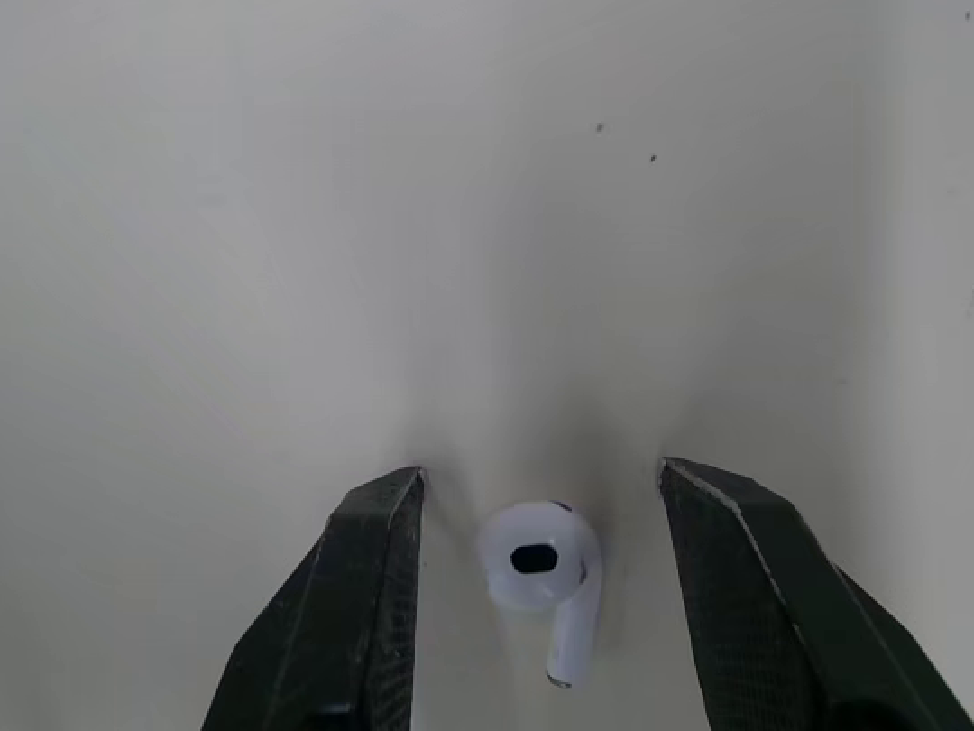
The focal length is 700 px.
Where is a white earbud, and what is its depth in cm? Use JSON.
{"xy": [540, 549], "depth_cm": 10.4}
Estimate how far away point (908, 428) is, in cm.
10.5
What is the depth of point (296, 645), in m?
0.064
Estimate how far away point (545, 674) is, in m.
0.111
